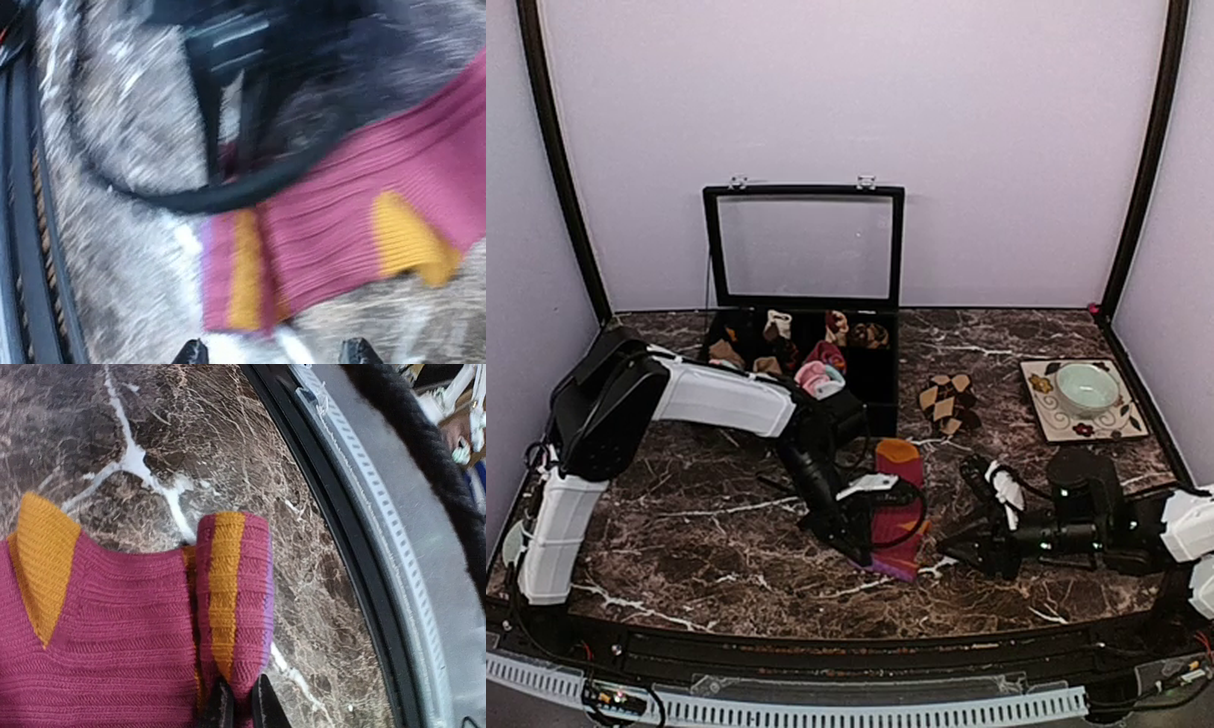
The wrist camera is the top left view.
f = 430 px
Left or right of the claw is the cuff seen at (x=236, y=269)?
left
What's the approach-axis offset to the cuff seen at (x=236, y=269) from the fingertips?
2.5in
